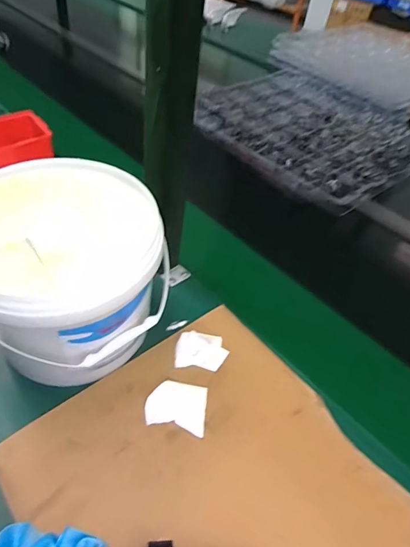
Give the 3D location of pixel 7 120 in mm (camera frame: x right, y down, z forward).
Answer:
(-416, -321, 788)

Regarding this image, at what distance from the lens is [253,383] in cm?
49.1

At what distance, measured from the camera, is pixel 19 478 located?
1.247 feet

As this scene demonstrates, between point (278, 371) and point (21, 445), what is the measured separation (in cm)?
32.4

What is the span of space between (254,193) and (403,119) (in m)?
0.533

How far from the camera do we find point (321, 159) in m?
0.890

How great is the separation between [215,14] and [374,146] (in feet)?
3.449

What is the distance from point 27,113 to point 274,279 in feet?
2.055

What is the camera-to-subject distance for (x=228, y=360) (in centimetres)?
51.1

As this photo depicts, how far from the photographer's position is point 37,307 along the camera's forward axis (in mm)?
353

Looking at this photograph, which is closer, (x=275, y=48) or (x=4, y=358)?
(x=4, y=358)

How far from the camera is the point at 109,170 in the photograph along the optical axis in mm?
461

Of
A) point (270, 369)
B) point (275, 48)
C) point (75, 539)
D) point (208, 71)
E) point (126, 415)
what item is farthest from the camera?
point (275, 48)

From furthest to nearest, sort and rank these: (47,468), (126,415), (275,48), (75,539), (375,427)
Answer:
(275,48)
(375,427)
(126,415)
(47,468)
(75,539)

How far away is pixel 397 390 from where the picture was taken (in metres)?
0.597

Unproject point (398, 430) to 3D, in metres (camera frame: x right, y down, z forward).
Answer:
(0.285, 0.234, 0.584)

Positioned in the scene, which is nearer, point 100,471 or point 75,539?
point 75,539

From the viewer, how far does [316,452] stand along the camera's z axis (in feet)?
1.449

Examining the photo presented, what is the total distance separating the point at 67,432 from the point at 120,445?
6.3 centimetres

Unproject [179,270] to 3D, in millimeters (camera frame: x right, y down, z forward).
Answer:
(-43, -4, 622)

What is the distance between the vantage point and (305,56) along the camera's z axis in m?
1.381

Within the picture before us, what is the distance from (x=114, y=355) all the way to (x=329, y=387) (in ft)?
1.210

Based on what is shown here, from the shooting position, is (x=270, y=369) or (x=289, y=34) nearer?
(x=270, y=369)
